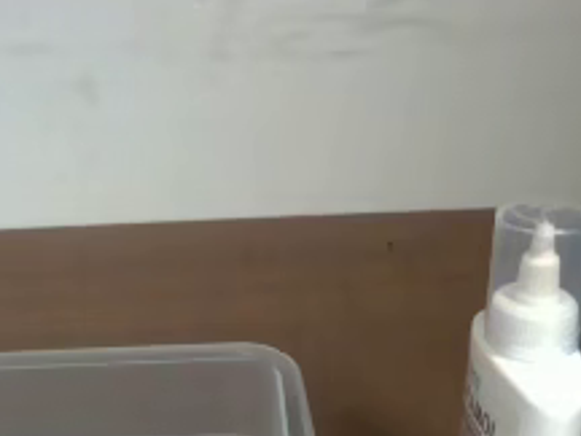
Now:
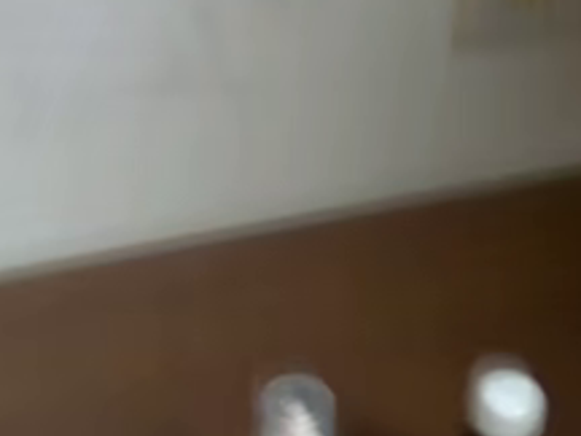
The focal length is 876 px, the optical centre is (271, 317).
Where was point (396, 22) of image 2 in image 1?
out of view
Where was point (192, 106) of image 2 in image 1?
[406, 54]
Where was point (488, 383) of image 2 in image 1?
out of view
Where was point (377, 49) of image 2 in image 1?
out of view
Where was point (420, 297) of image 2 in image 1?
out of view
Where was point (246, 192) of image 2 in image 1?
[451, 169]
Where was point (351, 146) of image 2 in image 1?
[579, 129]
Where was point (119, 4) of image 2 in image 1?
out of view
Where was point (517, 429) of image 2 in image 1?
out of view
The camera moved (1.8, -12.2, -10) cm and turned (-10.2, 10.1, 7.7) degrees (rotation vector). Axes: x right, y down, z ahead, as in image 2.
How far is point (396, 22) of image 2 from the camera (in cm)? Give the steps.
Same point in image 1: out of view, so can't triangulate
Depth ≈ 64.0 cm
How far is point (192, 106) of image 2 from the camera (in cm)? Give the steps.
Same point in image 1: (406, 54)
Lens distortion: small
Corrected for the turn = (406, 54) rotated by (10.2, -10.1, -7.7) degrees = (205, -131)
Parallax in y = -131 - 106 = -237 px
Pixels from centre = -131 - 317 = -448 px
Depth = (focal length * move down - pixels from centre * move ahead) / parallax = (876 * (-12.2) - (-448) * (-10)) / (-237) = (-10687.2 - 4480) / (-237) = -15167.2 / (-237) = 64.0 cm
